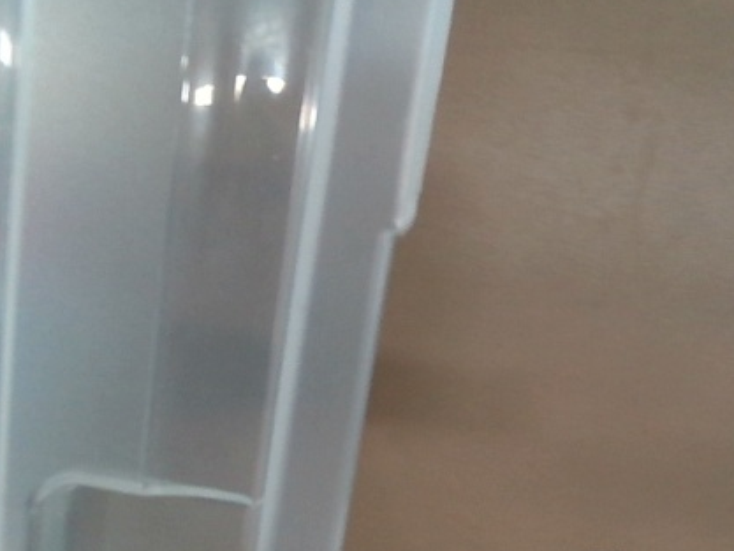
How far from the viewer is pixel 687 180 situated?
0.270 meters

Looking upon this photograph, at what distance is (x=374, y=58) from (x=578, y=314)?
131 mm

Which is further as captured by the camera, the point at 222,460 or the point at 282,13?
the point at 222,460

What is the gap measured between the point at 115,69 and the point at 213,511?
18.3 cm

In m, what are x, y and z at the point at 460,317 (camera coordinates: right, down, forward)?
(0.040, 0.018, 0.285)

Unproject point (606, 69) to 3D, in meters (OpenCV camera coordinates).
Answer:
(0.095, -0.082, 0.266)

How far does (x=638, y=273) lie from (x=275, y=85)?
0.166 meters

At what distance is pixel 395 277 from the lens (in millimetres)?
284

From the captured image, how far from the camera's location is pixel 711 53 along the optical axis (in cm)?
26.2

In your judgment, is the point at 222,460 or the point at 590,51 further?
the point at 222,460

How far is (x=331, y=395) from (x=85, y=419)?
104 mm

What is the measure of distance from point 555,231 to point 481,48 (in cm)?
7.8

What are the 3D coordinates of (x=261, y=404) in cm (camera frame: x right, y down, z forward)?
(-4.4, 5.4, 28.9)

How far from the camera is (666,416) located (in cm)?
28.6

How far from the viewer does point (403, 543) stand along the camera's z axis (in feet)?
0.993

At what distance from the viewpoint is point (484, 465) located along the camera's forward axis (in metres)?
0.295

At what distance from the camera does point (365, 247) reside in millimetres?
271

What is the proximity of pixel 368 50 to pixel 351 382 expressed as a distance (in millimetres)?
129

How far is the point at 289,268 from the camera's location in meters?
0.281

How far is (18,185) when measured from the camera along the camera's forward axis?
0.922 ft
